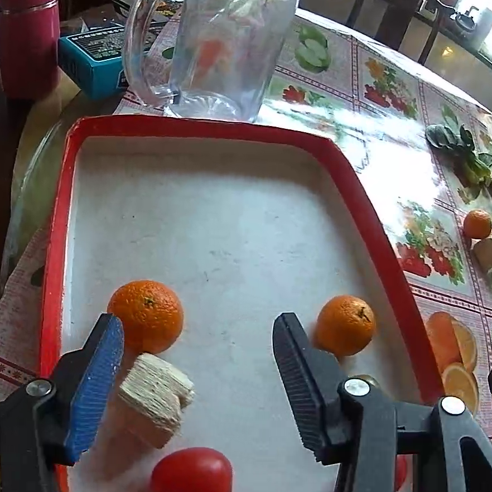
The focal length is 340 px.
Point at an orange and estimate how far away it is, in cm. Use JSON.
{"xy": [147, 308], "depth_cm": 15.0}
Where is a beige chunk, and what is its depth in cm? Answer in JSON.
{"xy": [153, 393], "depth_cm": 12.6}
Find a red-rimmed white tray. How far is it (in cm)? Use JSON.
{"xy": [256, 222], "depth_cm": 23.2}
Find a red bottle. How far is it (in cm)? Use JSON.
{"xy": [26, 0], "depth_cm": 24.5}
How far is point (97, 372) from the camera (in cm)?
8.9
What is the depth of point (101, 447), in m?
0.132
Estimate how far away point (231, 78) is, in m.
0.239
